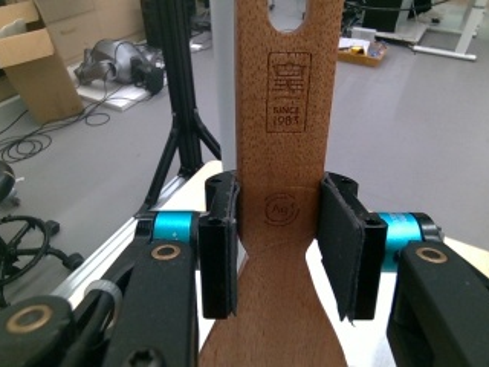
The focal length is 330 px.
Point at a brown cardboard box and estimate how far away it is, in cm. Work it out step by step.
Position in the image: (23, 52)
Opposite edges: (6, 74), (56, 49)
Apparent span = sqrt((56 - 6)^2 + (74 - 49)^2) = 56 px
Real span: about 29.0 cm
Distance = focal length * real span / apparent span = 330 * 29.0 / 56 = 170.9 cm
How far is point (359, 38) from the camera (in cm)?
281.1
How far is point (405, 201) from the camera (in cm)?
147.0
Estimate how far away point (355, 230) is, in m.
0.075
